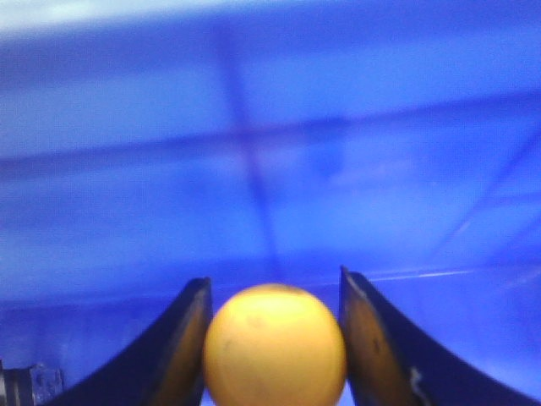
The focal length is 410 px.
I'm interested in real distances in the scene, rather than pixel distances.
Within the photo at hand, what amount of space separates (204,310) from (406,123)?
0.218ft

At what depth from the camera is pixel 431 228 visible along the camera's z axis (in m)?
0.151

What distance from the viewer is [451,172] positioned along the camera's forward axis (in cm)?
12.0

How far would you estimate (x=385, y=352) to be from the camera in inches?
3.09

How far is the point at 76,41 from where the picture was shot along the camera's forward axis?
77 millimetres

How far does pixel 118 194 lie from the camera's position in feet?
0.388

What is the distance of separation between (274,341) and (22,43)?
76 mm

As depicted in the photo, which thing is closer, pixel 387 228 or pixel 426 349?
pixel 426 349

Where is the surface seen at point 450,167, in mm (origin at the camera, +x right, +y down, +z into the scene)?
(50, -8, 118)

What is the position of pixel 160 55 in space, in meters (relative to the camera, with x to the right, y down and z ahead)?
(-0.022, -0.027, 0.080)

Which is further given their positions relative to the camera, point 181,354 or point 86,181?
point 86,181

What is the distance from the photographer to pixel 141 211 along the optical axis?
0.420ft

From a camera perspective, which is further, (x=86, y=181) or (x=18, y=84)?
(x=86, y=181)

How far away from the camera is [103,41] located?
77 millimetres

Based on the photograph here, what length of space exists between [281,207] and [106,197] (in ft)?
0.170

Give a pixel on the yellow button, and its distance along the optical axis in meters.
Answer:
(275,347), 0.090 meters

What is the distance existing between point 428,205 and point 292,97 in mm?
70

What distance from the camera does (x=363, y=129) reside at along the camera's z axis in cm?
10.1
